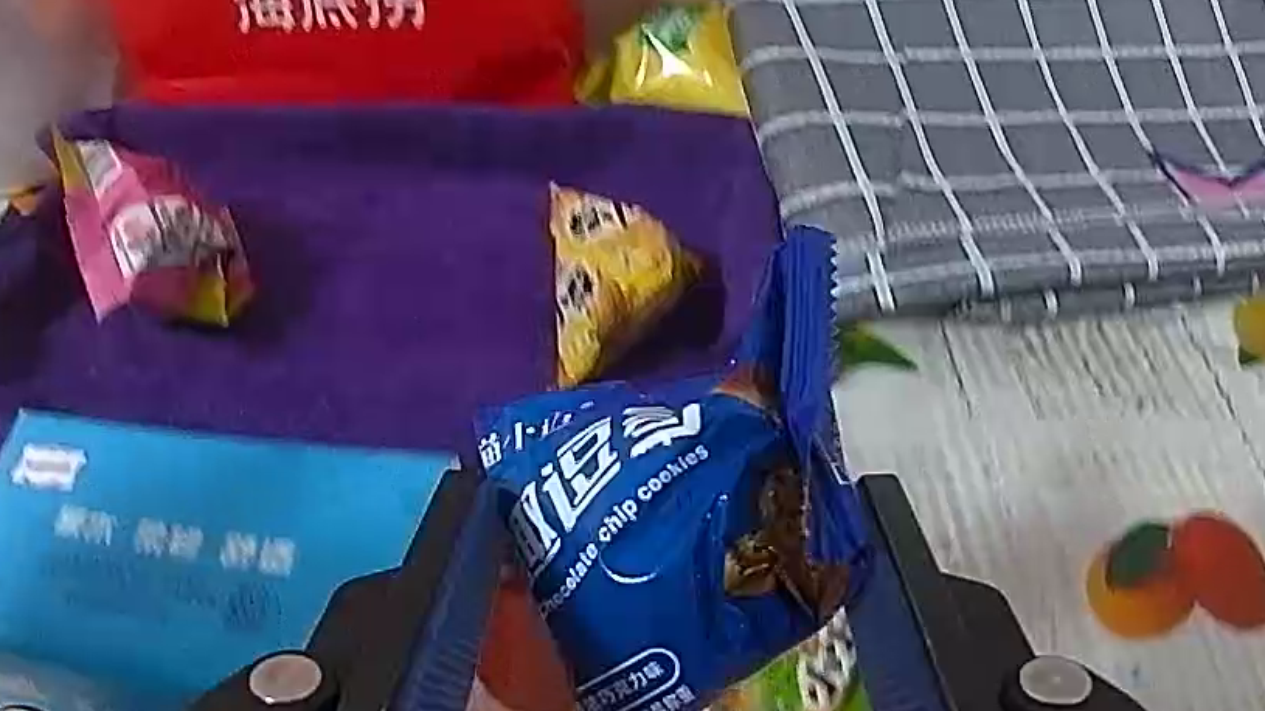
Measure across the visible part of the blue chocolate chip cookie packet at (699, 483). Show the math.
Actual size ~ 3.8 cm
Endpoints: (642, 387), (798, 646)
Size in pixels = sqrt((798 - 642)**2 + (646 - 387)**2) = 302 px
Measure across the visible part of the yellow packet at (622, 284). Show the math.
Actual size ~ 5.5 cm
Endpoints: (552, 287), (701, 281)
Size in pixels = sqrt((701 - 552)**2 + (287 - 281)**2) = 149 px
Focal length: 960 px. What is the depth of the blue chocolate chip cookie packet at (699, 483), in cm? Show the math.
Distance = focal length * actual size / size in pixels = 960 * 3.8 / 302 = 12.1 cm
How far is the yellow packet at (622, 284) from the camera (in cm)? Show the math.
Distance = focal length * actual size / size in pixels = 960 * 5.5 / 149 = 35.4 cm
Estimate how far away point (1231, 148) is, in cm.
43.4
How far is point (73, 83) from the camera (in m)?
0.417
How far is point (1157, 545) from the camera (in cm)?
30.1
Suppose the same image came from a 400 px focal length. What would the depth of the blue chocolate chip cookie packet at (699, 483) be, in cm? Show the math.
Distance = focal length * actual size / size in pixels = 400 * 3.8 / 302 = 5.0 cm
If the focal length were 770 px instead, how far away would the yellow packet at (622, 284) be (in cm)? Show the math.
Distance = focal length * actual size / size in pixels = 770 * 5.5 / 149 = 28.4 cm
